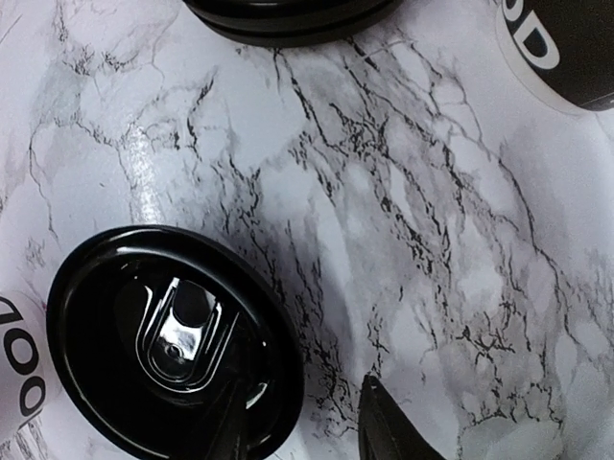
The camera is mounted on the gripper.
Along the tool's pointing axis, how far past the tip is the black lid at (160,320)? Roughly 1.9 cm ahead of the tips.
Along the tool's pointing axis, how far past the tip is the marble at (420,210)? Roughly 3.5 cm ahead of the tips.
Should the jaws be shifted right to match up with the marble at (420,210)? Yes or no? Yes.
My fingers vs the black lid at (160,320): how far apart, left to right? Should be 4.9 cm left.
how much up/down does the arm need to go, in the gripper's own frame, to face the marble at (420,210) straight on Go 4.7 cm up.
